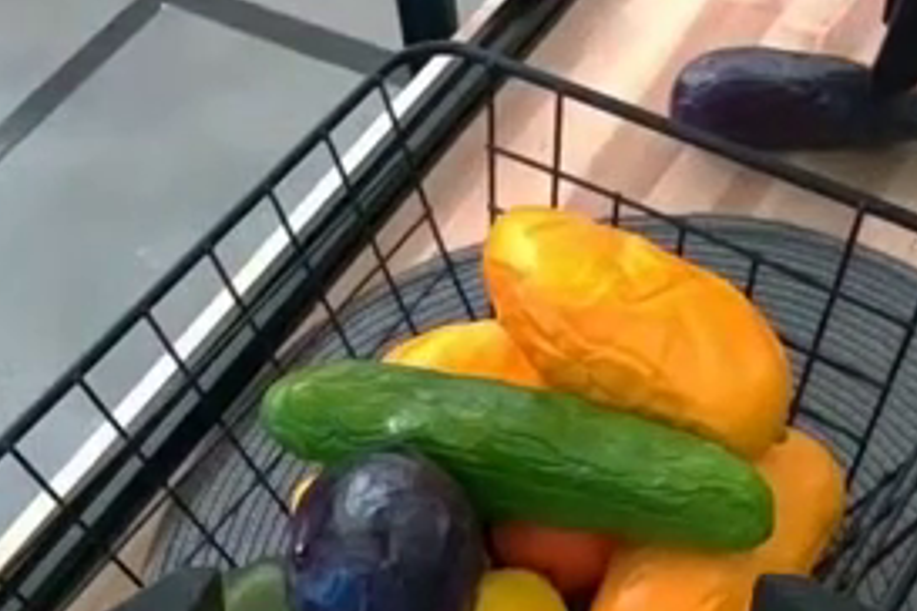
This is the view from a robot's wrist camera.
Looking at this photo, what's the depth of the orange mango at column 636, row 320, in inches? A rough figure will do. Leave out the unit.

13

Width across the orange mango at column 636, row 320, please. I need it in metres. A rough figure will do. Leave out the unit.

0.05

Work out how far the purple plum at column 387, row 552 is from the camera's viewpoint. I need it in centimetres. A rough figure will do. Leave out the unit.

30

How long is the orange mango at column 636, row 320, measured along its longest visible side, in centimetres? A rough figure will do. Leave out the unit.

10

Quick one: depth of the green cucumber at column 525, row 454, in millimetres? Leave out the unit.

330

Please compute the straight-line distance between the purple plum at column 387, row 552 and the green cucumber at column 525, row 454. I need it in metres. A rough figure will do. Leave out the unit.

0.06

